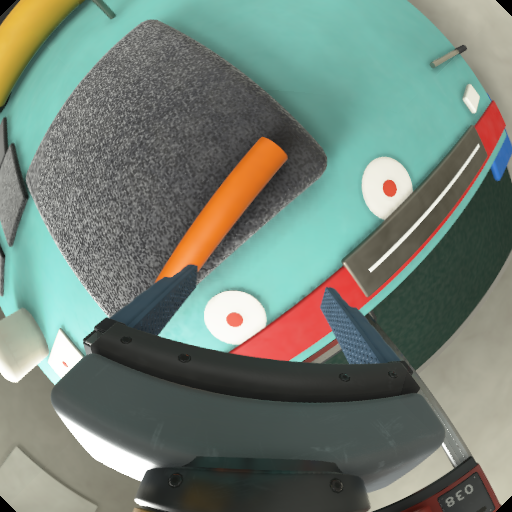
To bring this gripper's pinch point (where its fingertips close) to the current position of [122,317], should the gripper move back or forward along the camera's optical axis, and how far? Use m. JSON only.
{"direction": "back", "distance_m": 0.114}

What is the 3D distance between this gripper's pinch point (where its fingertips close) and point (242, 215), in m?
0.100

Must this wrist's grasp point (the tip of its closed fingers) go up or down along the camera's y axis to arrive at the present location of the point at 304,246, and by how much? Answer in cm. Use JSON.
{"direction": "up", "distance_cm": 4.6}

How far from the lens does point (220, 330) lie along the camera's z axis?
361mm

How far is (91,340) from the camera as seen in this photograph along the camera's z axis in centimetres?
6.8

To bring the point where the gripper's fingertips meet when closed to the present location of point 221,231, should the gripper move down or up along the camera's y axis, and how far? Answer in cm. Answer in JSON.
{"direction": "up", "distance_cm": 5.9}

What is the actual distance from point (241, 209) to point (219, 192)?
3.1 centimetres

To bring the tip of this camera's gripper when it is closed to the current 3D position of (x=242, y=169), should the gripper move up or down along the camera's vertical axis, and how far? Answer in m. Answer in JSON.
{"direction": "up", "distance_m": 0.123}

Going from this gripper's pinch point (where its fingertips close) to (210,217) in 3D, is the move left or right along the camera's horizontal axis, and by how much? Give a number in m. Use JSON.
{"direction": "left", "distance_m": 0.054}

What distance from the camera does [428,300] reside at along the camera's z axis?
3.848 ft

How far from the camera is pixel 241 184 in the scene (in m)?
0.212

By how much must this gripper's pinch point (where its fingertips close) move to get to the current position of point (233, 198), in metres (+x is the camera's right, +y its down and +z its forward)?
(-0.028, -0.092, 0.011)

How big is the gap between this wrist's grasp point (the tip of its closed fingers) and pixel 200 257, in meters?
0.081

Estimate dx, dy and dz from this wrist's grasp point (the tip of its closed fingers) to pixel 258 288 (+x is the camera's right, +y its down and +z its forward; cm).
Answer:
(-0.1, 2.2, 13.8)

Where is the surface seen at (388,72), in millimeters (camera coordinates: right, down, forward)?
(257, -356, 240)

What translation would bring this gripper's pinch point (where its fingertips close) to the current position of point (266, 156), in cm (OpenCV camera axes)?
(0.6, -13.6, -0.1)

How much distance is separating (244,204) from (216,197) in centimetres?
3.2

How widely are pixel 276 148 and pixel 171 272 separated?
0.184 metres

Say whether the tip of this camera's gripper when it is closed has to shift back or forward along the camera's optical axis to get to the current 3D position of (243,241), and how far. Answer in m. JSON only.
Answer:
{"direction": "forward", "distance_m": 0.080}

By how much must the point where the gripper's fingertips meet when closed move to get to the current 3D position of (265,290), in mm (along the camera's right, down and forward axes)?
(11, 25, 139)
